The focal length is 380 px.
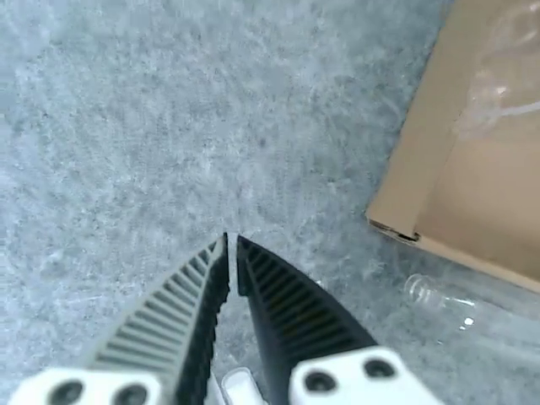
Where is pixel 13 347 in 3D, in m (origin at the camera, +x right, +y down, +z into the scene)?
(-0.136, 0.077, 0.202)

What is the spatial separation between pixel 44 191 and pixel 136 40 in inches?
3.61

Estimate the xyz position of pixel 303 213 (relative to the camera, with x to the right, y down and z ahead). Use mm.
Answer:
(19, 5, 214)

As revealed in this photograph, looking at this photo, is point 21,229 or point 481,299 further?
point 481,299

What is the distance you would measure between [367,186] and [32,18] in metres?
0.196

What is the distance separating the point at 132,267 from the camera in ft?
0.675

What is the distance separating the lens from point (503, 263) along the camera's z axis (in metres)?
0.228

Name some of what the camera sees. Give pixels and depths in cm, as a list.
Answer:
- cardboard box [438,152]: 17.4 cm
- open bottle [452,303]: 22.8 cm

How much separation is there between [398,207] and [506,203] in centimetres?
8.2

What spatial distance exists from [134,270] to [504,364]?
22.9 cm

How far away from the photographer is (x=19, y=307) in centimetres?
20.1

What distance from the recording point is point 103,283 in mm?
205

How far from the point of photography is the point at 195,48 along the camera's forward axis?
0.201 m

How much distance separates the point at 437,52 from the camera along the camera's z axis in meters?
0.211

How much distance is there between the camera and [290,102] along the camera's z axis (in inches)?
8.22

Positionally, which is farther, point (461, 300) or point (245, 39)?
point (461, 300)

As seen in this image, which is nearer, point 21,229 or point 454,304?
point 21,229

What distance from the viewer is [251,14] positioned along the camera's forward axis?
20.3 centimetres
